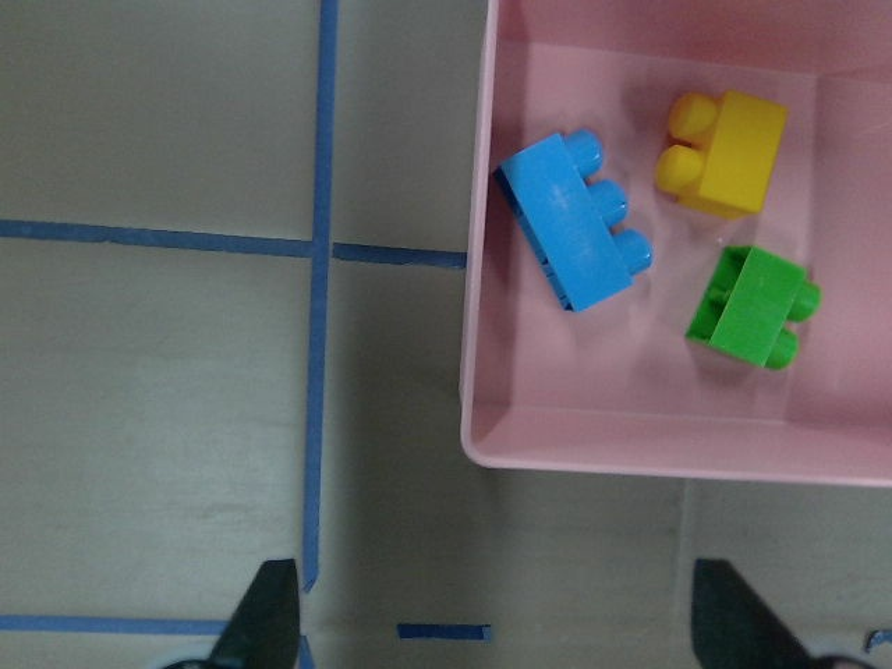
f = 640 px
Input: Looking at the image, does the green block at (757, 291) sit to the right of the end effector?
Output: Yes.
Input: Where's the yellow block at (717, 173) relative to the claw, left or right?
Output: The yellow block at (717, 173)? right.
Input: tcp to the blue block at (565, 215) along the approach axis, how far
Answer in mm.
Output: Around 214 mm to go.
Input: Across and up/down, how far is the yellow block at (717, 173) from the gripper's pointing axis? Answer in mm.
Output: Go 137 mm to the right and 127 mm up.
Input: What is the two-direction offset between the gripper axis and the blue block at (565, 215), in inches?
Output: The in-plane displacement from the gripper axis to the blue block at (565, 215) amounts to 2.1 in to the right and 4.1 in up.
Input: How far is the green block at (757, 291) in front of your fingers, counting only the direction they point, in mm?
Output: Approx. 219 mm.
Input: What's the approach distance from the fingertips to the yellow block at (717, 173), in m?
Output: Still 0.214 m.
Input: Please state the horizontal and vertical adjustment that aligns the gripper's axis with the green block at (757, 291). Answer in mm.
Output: Aligning the claw with the green block at (757, 291) in the end effector's frame takes 165 mm to the right and 61 mm up.
